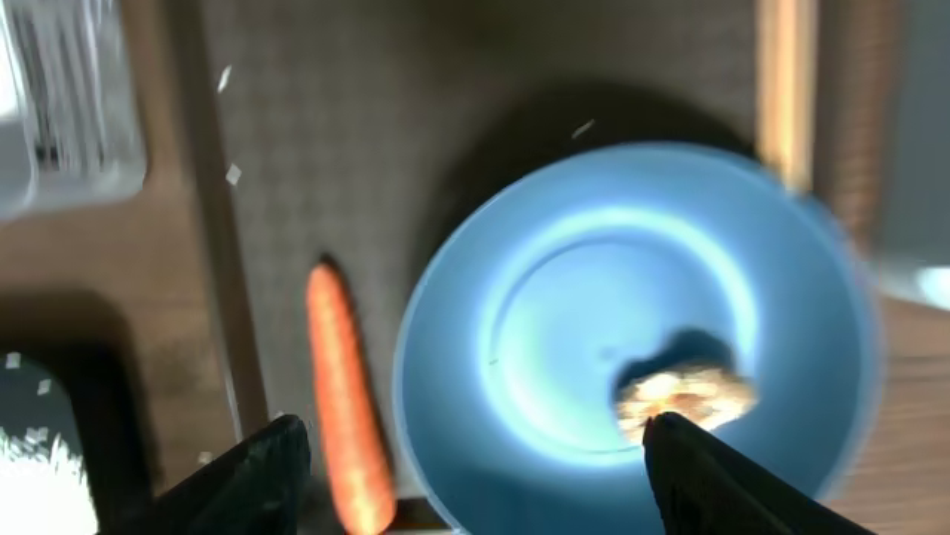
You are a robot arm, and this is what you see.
Q: gripper-frame offset to the carrot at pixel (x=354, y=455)?
A. 6.4 centimeters right; 12.4 centimeters up; 10.9 centimeters forward
B. 6.4 centimeters left; 12.4 centimeters up; 10.9 centimeters forward
C. 6.4 centimeters left; 12.4 centimeters down; 10.9 centimeters forward
D. 6.4 centimeters right; 12.4 centimeters down; 10.9 centimeters forward
A: C
Q: What advance is still needed to bring the fingertips level with the light blue bowl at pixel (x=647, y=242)?
A. 14.7 centimeters
B. 22.0 centimeters
C. 32.8 centimeters
A: A
Q: By how much, and which way, is the light blue bowl off to the side of the gripper?
A. 8.4 centimeters right
B. 8.4 centimeters left
A: A
